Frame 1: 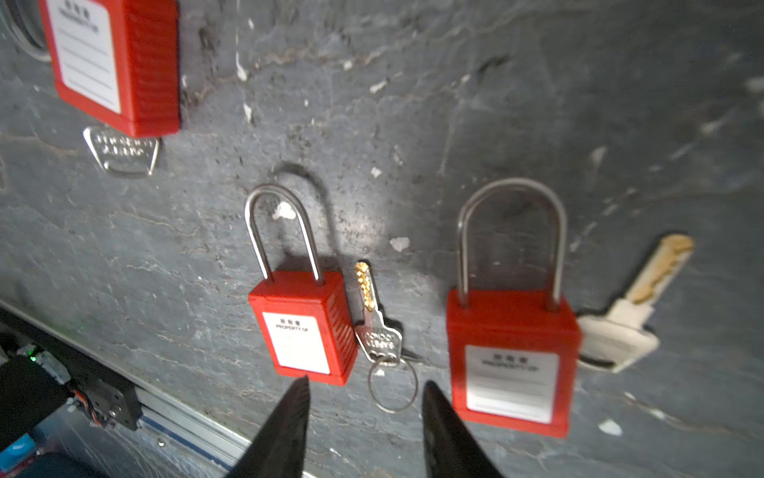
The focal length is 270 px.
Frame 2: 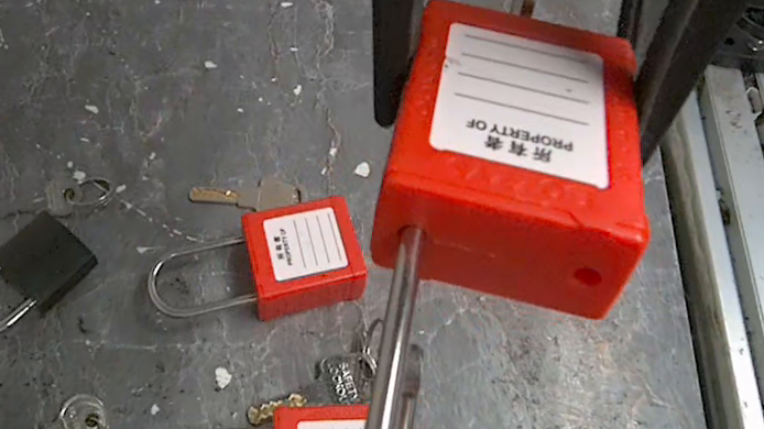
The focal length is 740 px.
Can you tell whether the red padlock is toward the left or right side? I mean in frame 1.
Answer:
right
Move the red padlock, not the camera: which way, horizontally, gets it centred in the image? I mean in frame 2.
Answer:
left
